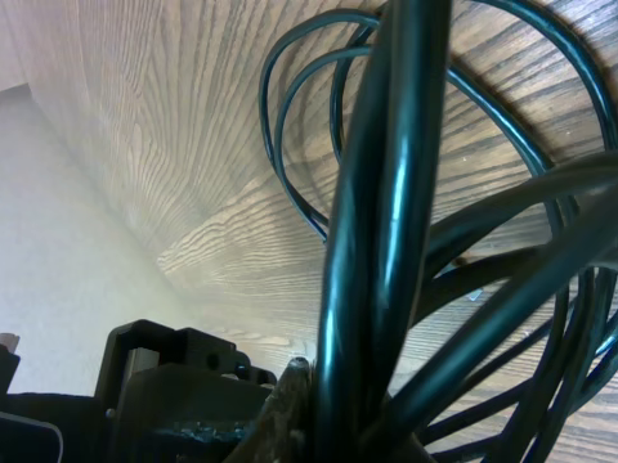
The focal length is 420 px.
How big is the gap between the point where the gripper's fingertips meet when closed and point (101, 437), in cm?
8.8

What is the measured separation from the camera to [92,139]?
0.654 m

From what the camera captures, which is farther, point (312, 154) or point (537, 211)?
point (312, 154)

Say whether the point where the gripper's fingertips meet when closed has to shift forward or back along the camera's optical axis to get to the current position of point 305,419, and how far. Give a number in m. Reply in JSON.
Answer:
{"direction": "back", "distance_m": 0.027}

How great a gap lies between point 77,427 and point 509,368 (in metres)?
0.188

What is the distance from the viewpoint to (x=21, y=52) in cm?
66.7

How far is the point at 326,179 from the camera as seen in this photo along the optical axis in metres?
0.239

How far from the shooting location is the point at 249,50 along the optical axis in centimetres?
22.5

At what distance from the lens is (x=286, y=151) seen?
0.254m

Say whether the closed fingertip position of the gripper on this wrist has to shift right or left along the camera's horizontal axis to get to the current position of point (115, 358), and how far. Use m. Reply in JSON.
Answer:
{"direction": "left", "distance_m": 0.074}

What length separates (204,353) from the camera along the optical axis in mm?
167

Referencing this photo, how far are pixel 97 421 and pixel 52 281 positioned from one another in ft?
2.587

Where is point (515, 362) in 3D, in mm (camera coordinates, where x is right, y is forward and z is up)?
(103, 199, -65)

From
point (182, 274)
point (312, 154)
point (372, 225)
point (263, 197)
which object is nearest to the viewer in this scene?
point (372, 225)

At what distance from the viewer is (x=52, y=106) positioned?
0.733 meters

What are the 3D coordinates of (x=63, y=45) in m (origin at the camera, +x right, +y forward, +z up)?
(-0.269, 0.479, 0.205)

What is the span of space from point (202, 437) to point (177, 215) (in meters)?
0.431

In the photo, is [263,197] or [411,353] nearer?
[411,353]

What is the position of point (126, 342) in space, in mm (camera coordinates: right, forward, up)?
(-63, 152, -39)

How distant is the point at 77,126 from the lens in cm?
67.0

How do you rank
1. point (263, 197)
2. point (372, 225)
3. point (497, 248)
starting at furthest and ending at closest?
point (263, 197) > point (497, 248) > point (372, 225)

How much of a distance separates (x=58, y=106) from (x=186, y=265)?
1.088 ft

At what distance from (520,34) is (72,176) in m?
0.901

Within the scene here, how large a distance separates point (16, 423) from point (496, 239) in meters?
0.167

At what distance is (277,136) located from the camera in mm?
241

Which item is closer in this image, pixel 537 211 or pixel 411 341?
pixel 537 211

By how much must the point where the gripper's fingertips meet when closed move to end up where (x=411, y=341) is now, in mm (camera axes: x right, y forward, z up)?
(59, 174, -38)
